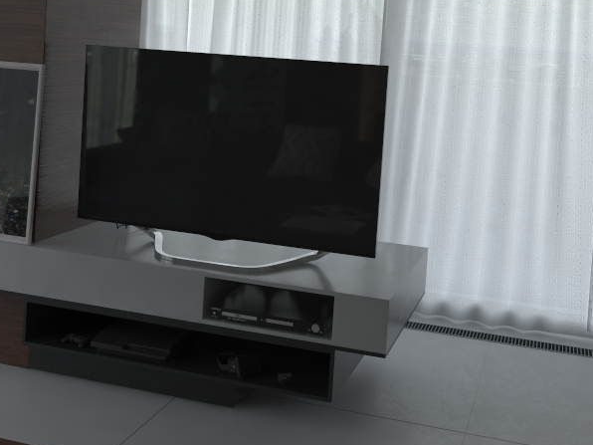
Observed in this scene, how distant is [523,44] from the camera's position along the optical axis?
4.24 meters

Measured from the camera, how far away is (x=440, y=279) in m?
4.56

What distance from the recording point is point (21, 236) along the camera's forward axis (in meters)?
3.46

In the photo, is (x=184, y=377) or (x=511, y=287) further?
(x=511, y=287)

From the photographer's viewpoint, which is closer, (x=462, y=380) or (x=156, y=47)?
(x=462, y=380)

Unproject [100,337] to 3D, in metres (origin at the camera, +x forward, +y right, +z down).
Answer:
(3.45, -0.74, 0.43)

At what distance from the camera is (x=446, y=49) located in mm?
4377

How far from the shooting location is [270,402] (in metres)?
3.44

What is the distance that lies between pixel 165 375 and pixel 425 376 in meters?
1.10

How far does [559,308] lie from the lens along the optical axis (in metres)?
4.40

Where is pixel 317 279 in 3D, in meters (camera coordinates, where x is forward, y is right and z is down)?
(3.25, 0.08, 0.20)

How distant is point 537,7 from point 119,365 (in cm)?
254

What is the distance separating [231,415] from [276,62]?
1290 millimetres

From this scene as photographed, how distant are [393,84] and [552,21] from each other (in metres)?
0.84

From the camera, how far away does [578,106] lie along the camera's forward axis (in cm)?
421

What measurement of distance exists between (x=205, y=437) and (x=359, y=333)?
2.06 feet

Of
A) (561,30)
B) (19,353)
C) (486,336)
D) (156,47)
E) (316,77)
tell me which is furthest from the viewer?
(156,47)

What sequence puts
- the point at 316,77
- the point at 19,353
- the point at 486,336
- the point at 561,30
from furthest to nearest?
1. the point at 486,336
2. the point at 561,30
3. the point at 19,353
4. the point at 316,77

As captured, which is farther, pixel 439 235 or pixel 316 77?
pixel 439 235

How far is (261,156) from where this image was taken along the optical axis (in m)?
3.32

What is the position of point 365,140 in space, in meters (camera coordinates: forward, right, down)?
(3.19, 0.25, -0.30)

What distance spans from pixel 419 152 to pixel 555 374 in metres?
1.25

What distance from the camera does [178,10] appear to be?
4768mm
